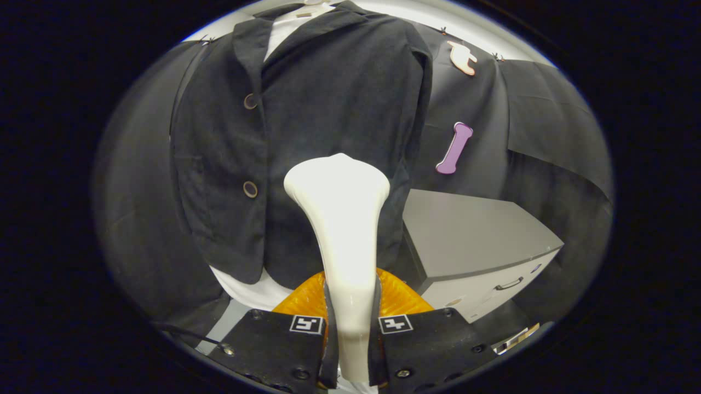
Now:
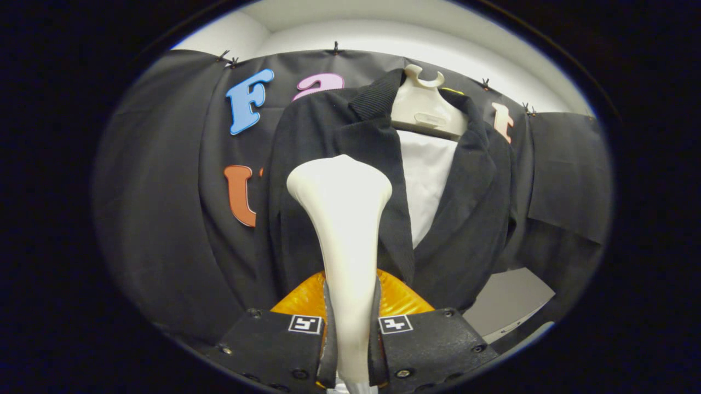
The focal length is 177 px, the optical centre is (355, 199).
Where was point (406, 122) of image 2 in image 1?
[284, 22]
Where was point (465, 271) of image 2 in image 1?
[336, 90]
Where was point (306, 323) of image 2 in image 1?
on the gripper
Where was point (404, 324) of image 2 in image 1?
on the gripper
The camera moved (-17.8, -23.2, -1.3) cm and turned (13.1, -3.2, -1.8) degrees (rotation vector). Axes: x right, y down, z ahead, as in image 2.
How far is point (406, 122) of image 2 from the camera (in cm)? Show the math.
Match in image 1: (284, 22)
Lens distortion: too large to triangulate
Depth by eye: about 20.5 cm
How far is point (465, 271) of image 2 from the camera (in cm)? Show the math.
Match in image 1: (336, 90)
Lens distortion: too large to triangulate
Depth by eye: about 21.0 cm
